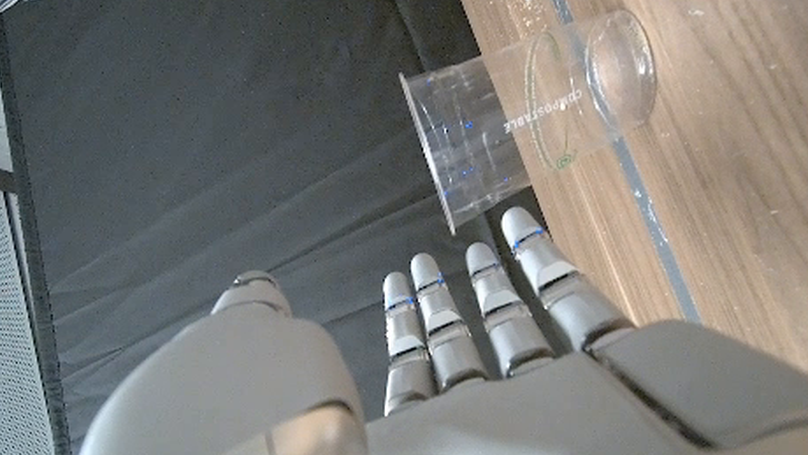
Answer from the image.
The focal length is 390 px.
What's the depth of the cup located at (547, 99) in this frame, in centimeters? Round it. 20 cm
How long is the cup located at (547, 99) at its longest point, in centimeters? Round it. 13 cm
